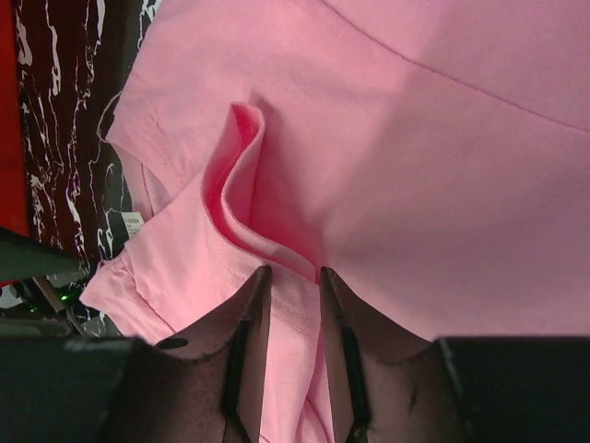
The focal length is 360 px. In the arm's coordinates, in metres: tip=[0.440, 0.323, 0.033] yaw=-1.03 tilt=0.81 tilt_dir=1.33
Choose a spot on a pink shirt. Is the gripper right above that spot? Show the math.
Pink shirt: pixel (398, 143)
Going straight down, the gripper lands at: (296, 271)
Offset right in the picture: about 0.034 m
Offset up in the picture: about 0.052 m
Picture right, in the arm's axes = (cos(yaw), sin(yaw)) = (cos(-1.03), sin(-1.03)) = (0.515, -0.857)
Picture up, in the arm's axes = (-sin(yaw), cos(yaw)) = (0.857, 0.515)
Move = offset right * picture right + offset up * picture up = 0.034 * (0.515, -0.857) + 0.052 * (0.857, 0.515) = (0.062, -0.002) m
Goal = tip + move = (0.440, 0.323) + (0.062, -0.002) = (0.502, 0.321) m
Distance to move = sqrt(0.062^2 + (-0.002)^2) = 0.062 m
Lined up (within 0.02 m)? 0.062 >= 0.02, so no
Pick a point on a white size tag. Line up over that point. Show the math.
White size tag: pixel (132, 219)
Going straight down, the gripper lands at: (296, 271)
Offset right in the picture: about -0.150 m
Offset up in the picture: about -0.009 m, after correcting for the viewing angle (in raw pixels, the point is above the landing spot)
Picture right, in the arm's axes = (cos(yaw), sin(yaw)) = (cos(-1.03), sin(-1.03)) = (0.515, -0.857)
Picture up, in the arm's axes = (-sin(yaw), cos(yaw)) = (0.857, 0.515)
Move = offset right * picture right + offset up * picture up = -0.150 * (0.515, -0.857) + (-0.009) * (0.857, 0.515) = (-0.085, 0.124) m
Goal = tip + move = (0.440, 0.323) + (-0.085, 0.124) = (0.355, 0.447) m
Distance to move = sqrt((-0.085)^2 + 0.124^2) = 0.150 m
Lined up already (within 0.02 m)? 0.150 >= 0.02, so no
